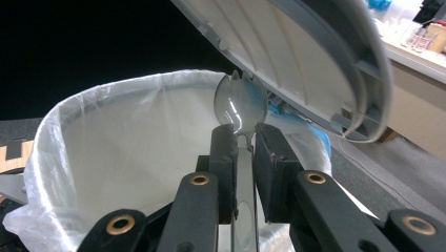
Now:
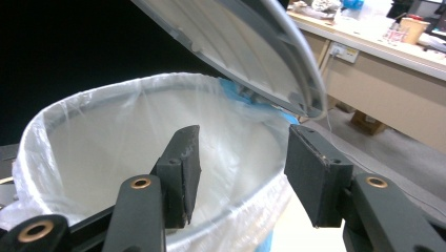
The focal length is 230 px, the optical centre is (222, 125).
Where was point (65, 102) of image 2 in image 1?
[82, 96]
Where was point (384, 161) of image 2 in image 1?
[391, 169]
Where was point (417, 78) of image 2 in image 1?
[438, 88]
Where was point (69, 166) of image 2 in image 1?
[81, 162]
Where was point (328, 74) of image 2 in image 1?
hidden
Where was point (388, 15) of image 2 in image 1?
[415, 19]
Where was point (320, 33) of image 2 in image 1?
hidden
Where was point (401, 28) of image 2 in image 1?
[427, 35]
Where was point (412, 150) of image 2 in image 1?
[421, 161]
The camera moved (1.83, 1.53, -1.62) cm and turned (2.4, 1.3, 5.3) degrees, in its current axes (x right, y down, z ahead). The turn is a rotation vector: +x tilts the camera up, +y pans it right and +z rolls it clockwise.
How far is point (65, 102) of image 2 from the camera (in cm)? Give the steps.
Same point in image 1: (82, 96)
Lens distortion: small
With the camera's turn undone = (82, 96) rotated by (-2.4, -1.3, -5.3) degrees = (74, 119)
Shift in y = 119 − 102 = 17 px
Pixels from centre = 119 − 125 = -6 px
Depth = (focal length × move down − pixels from centre × move ahead) / shift = (230 × 1.53 − (-6) × (-1.62)) / 17 = (351.9 − 9.72) / 17 = 342.18 / 17 = 20.1 cm
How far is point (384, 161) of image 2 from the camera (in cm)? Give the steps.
Same point in image 1: (391, 169)
Lens distortion: small
With the camera's turn undone = (391, 169) rotated by (-2.4, -1.3, -5.3) degrees = (388, 163)
Shift in x = 388 − 384 = 4 px, too small to triangulate
Estimated depth ≈ 160.0 cm
